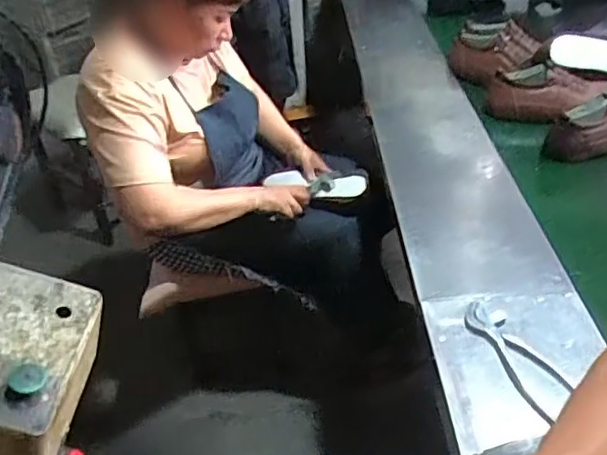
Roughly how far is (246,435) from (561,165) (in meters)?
1.007

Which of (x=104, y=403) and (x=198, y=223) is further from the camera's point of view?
(x=104, y=403)

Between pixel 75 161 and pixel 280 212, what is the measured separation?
0.952 meters

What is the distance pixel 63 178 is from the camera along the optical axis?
1.968m

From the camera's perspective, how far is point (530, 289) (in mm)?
887

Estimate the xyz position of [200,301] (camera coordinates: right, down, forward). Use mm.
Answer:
(-244, 176, 1391)

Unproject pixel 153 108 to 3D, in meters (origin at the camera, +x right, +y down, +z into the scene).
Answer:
(-0.278, -0.221, 1.076)

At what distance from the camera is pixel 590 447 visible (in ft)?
1.092

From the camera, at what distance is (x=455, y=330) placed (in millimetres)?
829

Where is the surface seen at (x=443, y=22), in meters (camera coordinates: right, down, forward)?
(0.501, -0.736, 2.128)

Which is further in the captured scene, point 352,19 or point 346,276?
point 352,19

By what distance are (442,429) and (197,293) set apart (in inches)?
30.79

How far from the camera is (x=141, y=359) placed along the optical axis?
58.50 inches

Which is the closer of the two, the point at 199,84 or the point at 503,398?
the point at 503,398

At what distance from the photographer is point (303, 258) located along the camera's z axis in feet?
4.321

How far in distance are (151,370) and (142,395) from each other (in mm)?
76

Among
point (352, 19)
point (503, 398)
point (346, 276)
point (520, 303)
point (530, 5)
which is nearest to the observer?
point (503, 398)

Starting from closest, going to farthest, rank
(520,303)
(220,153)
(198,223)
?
(520,303) < (198,223) < (220,153)

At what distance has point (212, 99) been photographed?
1.235 meters

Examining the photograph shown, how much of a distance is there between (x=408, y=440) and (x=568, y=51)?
1068mm

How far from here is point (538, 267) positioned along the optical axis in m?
0.925

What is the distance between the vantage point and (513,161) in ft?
4.548

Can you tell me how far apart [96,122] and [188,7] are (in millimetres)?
263
